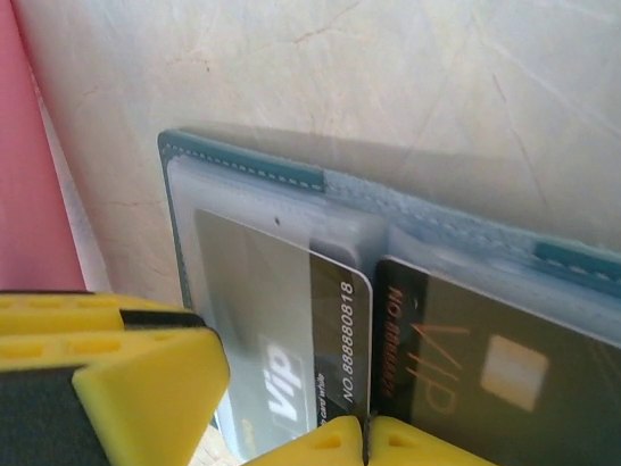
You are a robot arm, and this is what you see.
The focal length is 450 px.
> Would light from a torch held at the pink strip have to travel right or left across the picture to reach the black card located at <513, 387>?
Right.
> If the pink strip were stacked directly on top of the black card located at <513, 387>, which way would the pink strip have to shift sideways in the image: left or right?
Right.
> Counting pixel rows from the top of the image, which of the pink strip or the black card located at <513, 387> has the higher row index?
The black card.
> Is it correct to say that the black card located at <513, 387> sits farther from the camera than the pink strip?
No.
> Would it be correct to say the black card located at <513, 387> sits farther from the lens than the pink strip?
No.
